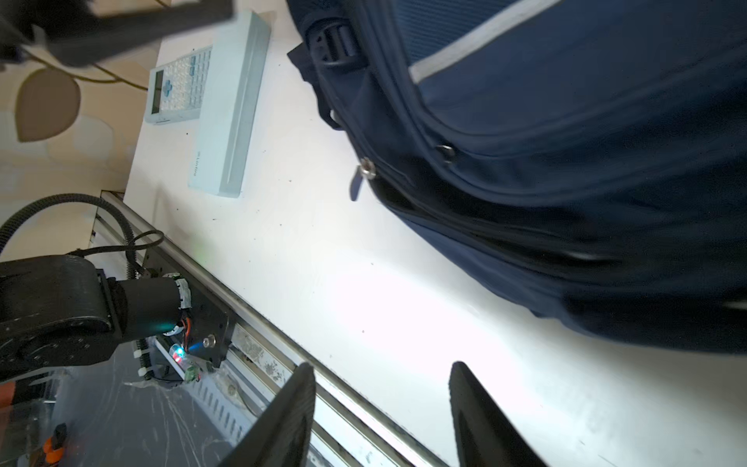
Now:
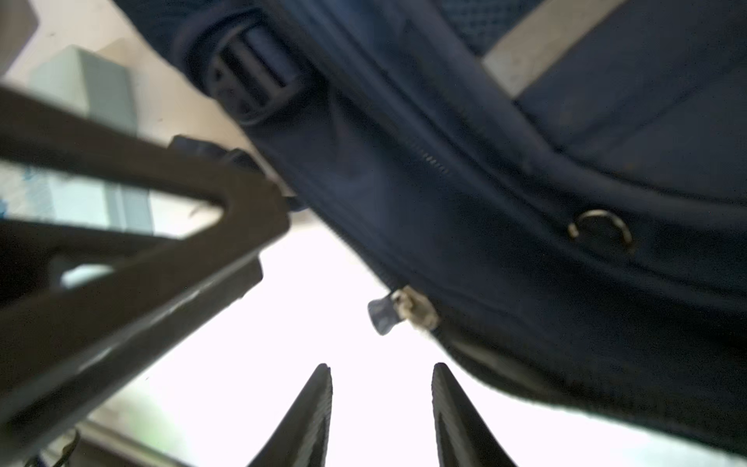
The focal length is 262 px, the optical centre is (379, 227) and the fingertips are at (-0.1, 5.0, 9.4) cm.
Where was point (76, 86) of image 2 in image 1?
[244, 31]
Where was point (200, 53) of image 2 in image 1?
[314, 27]
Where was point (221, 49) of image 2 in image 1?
[325, 29]
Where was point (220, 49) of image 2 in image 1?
[324, 29]
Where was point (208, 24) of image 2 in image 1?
[323, 17]
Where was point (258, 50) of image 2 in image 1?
[342, 36]
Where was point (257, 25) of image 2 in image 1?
[345, 25]
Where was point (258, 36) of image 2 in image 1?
[344, 30]
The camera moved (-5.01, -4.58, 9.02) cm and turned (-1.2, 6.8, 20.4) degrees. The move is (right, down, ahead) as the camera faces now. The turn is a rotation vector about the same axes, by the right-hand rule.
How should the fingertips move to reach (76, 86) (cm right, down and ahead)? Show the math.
Match in image 1: (244, 31)
Lens distortion: small, but non-square pixels can throw off triangulation
Depth ≈ 16.7 cm
Right of the camera ≈ -19.4 cm
Down from the camera ≈ -8.4 cm
Offset = (right, down, depth) - fingertips = (-19.4, -8.4, 16.7) - (-0.1, 5.0, 9.4) = (-19.3, -13.4, 7.3) cm
Would the fingertips close on that exact spot? no
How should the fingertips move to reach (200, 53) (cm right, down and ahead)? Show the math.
Match in image 1: (314, 27)
Lens distortion: small, but non-square pixels can throw off triangulation
Depth ≈ 10.6 cm
Right of the camera ≈ -7.3 cm
Down from the camera ≈ -6.6 cm
Offset = (right, down, depth) - fingertips = (-7.3, -6.6, 10.6) - (-0.1, 5.0, 9.4) = (-7.2, -11.6, 1.2) cm
Would the fingertips close on that exact spot? no
